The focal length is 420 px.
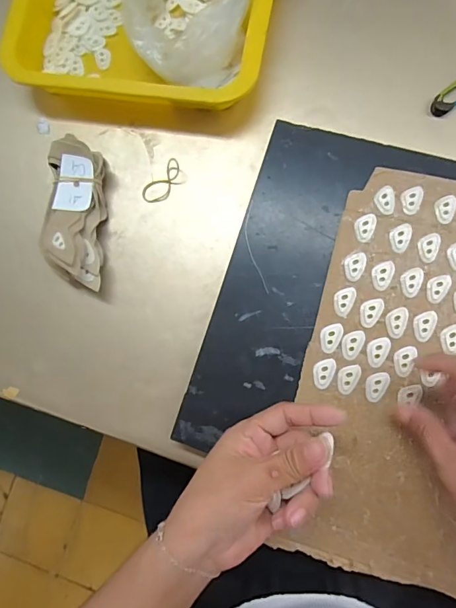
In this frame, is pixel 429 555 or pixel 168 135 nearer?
pixel 429 555

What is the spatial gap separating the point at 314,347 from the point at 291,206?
4.97 inches

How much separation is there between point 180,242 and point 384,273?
0.620 ft

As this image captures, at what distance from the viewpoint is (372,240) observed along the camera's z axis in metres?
0.35

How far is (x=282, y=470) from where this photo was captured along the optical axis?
0.27 metres

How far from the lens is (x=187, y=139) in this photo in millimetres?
416

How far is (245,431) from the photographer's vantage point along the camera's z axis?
0.29 m

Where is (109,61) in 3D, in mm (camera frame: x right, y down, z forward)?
(-124, -255, 437)

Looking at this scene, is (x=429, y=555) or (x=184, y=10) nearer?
(x=429, y=555)

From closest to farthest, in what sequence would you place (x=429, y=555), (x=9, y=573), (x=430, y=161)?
(x=429, y=555)
(x=430, y=161)
(x=9, y=573)

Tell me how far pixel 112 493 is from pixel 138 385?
86.3 centimetres

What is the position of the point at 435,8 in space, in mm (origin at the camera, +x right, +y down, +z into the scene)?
(200, -284, 402)

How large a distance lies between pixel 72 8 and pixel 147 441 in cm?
45.1

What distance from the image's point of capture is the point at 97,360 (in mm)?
399

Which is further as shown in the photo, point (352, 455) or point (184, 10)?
point (184, 10)

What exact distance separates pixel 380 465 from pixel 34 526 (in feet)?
3.59

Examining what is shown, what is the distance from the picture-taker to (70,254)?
1.224 ft

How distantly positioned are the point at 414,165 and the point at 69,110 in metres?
0.35

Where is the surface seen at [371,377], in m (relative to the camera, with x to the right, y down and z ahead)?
(0.117, 0.060, 0.340)

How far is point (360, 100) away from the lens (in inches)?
15.50

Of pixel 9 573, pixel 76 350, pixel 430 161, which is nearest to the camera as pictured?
pixel 430 161

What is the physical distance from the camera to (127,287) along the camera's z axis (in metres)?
0.40

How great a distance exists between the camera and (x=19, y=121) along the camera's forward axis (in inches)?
17.52
